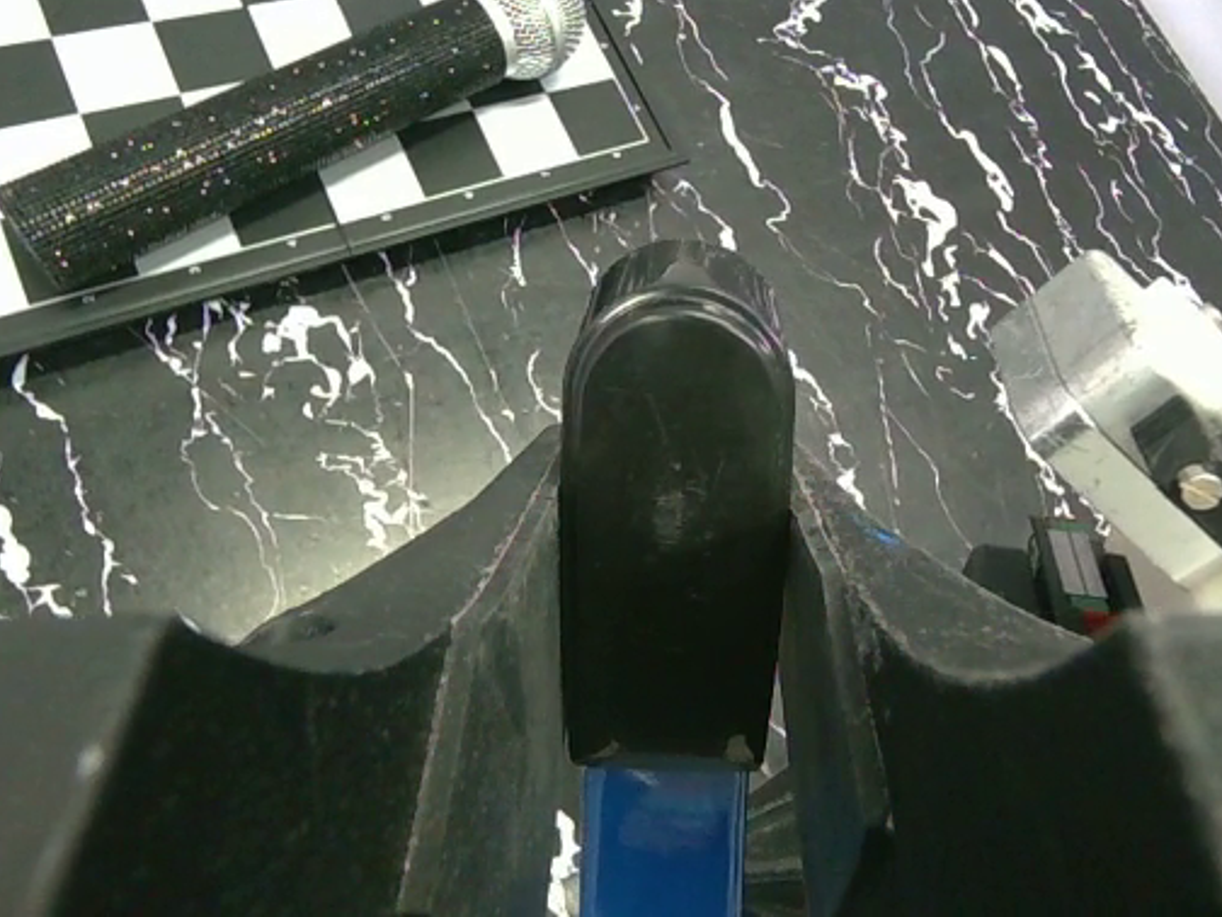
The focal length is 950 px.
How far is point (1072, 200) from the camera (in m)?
0.543
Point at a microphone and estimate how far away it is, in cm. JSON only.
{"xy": [136, 190], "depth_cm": 31.5}
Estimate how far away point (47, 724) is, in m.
0.034
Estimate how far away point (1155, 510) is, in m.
0.131
